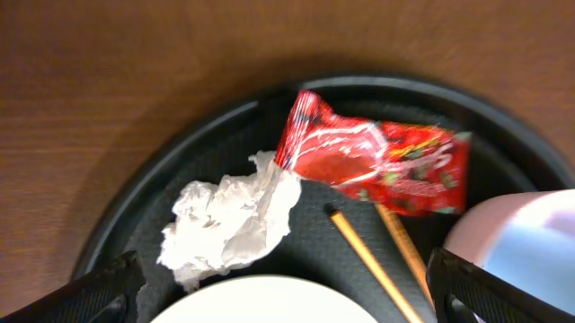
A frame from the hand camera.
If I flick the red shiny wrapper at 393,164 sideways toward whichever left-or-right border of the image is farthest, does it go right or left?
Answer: left
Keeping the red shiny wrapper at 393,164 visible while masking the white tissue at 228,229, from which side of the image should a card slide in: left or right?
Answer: left
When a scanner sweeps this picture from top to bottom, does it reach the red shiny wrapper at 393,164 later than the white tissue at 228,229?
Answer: no
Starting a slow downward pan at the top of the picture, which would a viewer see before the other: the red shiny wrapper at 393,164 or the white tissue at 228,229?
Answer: the red shiny wrapper
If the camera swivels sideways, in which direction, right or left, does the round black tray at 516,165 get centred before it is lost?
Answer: right
